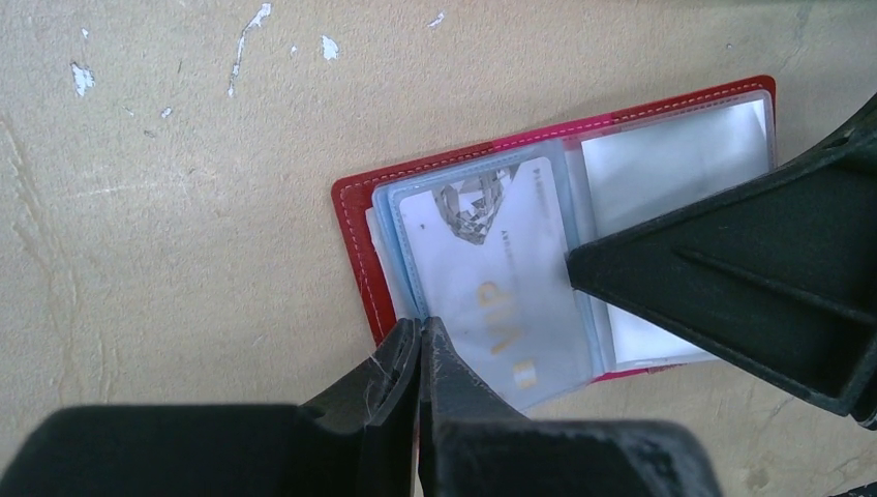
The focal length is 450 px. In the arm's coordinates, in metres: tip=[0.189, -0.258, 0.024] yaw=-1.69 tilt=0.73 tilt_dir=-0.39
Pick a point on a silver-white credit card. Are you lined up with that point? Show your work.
Silver-white credit card: at (485, 280)
Going straight down, the gripper lands at: (414, 315)
Offset right in the image ≈ 0.022 m
Offset up in the image ≈ 0.015 m
Image right, in the arm's axes = (cos(yaw), sin(yaw)) = (cos(-1.69), sin(-1.69)) = (-0.119, -0.993)
Image up, in the arm's axes = (-sin(yaw), cos(yaw)) = (0.993, -0.119)
Move = offset right × image right + offset up × image up = 0.022 × (-0.119, -0.993) + 0.015 × (0.993, -0.119) = (0.012, -0.024) m
Goal = tip + move = (0.189, -0.258) + (0.012, -0.024) = (0.201, -0.282) m
Distance to move = √(0.012² + (-0.024)²) = 0.027 m
Lined up (within 0.02 m)? 0.027 ≥ 0.02, so no
